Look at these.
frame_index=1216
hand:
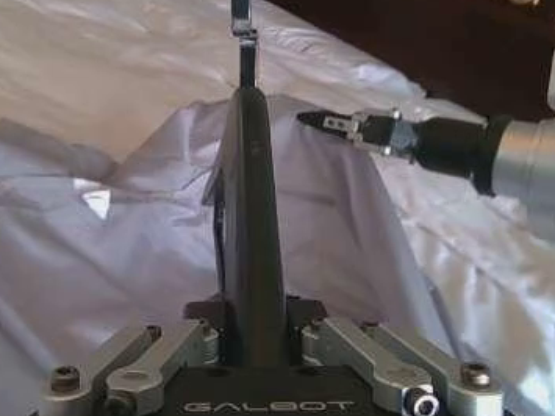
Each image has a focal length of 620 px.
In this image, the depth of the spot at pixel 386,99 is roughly 146 cm.
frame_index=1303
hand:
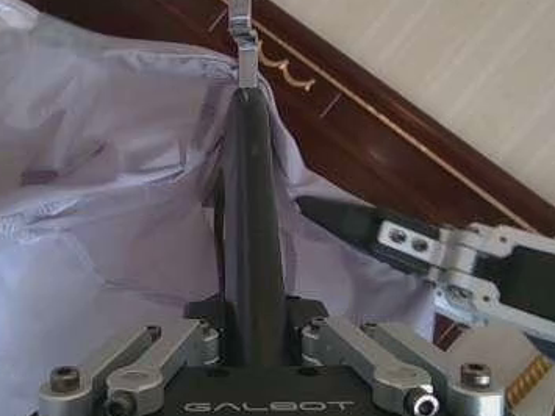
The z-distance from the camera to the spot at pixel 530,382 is 176 cm.
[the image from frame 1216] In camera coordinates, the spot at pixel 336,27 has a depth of 234 cm.
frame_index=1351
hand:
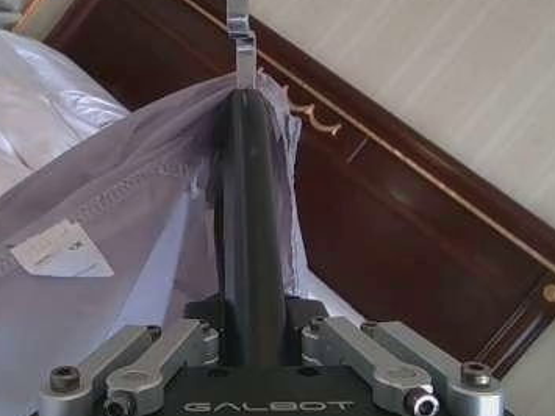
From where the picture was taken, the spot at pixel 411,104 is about 196 cm away.
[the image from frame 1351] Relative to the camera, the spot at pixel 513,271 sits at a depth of 177 cm.
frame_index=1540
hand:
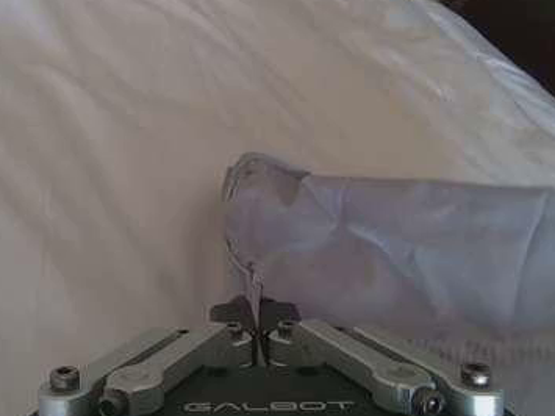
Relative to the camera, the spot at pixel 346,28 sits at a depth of 88 cm.
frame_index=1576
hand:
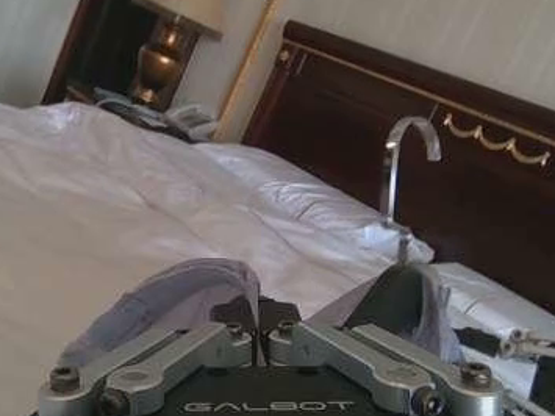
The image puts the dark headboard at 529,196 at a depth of 191 cm.
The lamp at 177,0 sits 256 cm from the camera.
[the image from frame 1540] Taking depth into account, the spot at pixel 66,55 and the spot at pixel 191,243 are 12 cm apart.
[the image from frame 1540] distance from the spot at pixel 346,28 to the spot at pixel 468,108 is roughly 24 cm
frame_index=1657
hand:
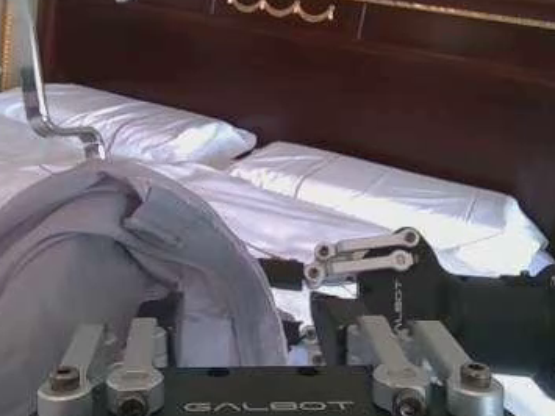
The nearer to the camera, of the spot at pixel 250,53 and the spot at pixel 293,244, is the spot at pixel 293,244.
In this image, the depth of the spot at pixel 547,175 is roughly 166 cm.
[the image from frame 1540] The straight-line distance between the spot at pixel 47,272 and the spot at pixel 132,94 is 15 cm.
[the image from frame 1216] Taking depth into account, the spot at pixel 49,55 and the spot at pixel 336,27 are 163 cm apart.
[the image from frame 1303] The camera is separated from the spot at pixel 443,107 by 190 cm.
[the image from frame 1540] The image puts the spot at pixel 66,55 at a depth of 30 cm.
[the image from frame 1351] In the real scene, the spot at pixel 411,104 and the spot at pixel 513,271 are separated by 58 cm, point to point.
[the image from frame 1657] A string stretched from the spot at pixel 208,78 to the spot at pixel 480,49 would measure 83 cm.
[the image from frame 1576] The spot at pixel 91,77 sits 386 cm from the camera.
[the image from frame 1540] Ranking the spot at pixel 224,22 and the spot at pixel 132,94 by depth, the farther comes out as the spot at pixel 224,22.
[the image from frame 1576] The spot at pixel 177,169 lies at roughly 153 cm from the camera.
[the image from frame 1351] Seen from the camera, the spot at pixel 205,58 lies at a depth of 210 cm.
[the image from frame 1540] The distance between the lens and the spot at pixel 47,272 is 19 cm.
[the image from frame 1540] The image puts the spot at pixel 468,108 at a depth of 98 cm.
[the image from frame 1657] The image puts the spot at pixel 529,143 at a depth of 166 cm.
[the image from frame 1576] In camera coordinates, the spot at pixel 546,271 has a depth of 186 cm.
